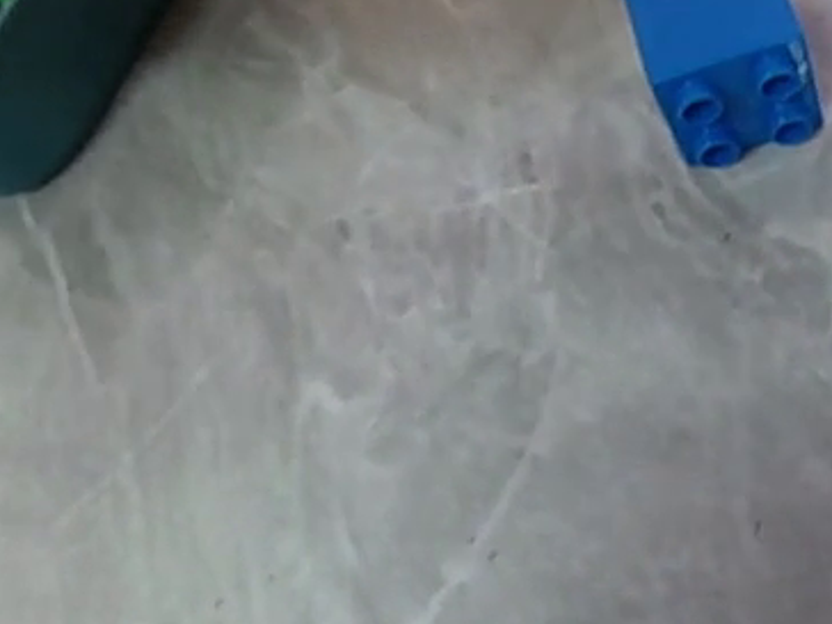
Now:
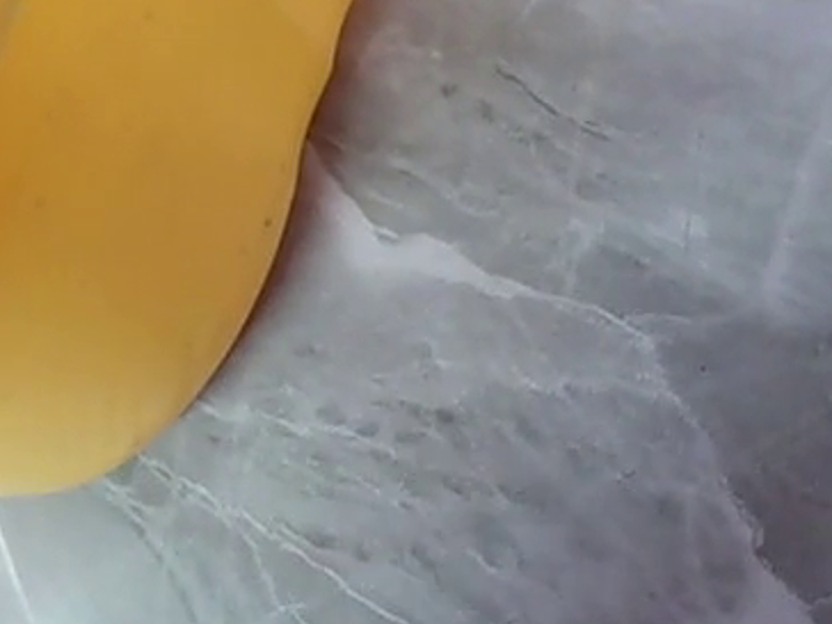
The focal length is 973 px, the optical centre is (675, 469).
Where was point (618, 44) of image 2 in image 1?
out of view
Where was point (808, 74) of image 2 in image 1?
out of view
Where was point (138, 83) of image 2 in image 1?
out of view
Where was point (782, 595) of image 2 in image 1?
out of view
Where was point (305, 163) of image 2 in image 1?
out of view
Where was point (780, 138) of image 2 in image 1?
out of view
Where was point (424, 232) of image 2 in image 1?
out of view
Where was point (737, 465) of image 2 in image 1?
out of view
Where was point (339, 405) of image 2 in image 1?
out of view
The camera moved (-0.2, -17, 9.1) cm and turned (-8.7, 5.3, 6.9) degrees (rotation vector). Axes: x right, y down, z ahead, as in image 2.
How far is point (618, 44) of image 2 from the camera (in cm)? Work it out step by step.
Same point in image 1: out of view, so can't triangulate
Estimated depth ≈ 10.5 cm
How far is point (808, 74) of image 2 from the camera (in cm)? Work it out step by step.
Same point in image 1: out of view, so can't triangulate
Estimated depth ≈ 10.1 cm
